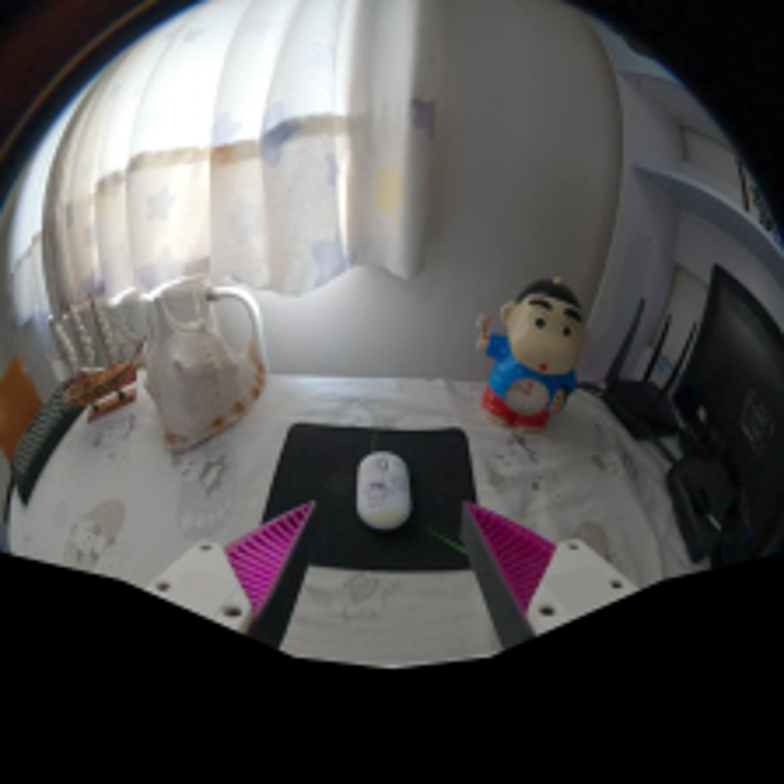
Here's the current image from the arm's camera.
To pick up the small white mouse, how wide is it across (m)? 0.054
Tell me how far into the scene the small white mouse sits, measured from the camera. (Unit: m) 0.336
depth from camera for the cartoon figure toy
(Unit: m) 0.392
